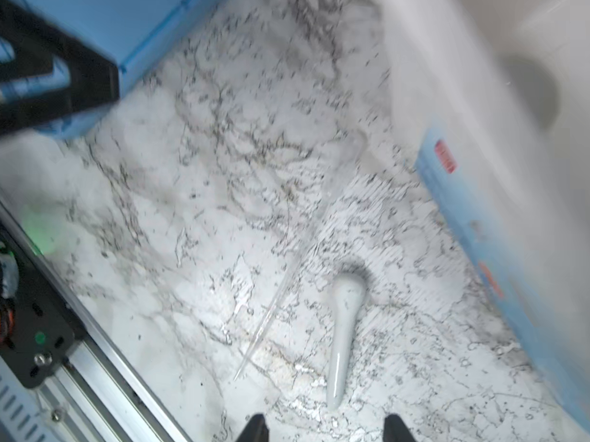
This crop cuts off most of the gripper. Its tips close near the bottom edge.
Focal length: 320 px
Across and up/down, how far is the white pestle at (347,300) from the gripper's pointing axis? right 1.8 cm / down 4.9 cm
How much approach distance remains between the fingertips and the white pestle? 13.3 cm
